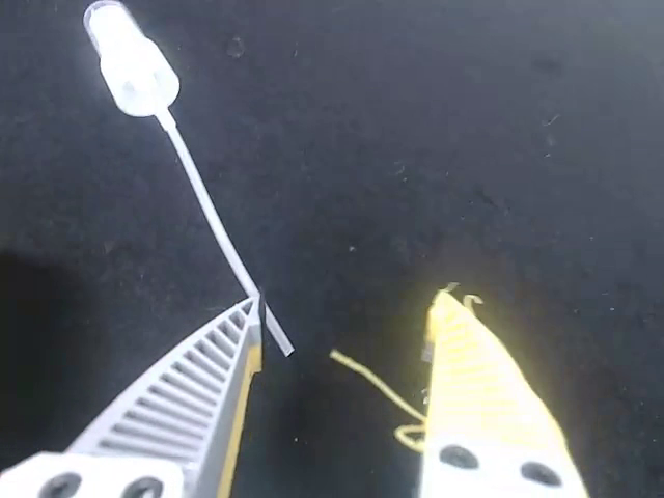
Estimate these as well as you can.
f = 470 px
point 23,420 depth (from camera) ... 141 millimeters
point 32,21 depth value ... 217 millimeters
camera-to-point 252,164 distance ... 212 millimeters
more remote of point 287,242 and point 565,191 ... point 565,191
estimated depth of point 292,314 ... 182 millimeters
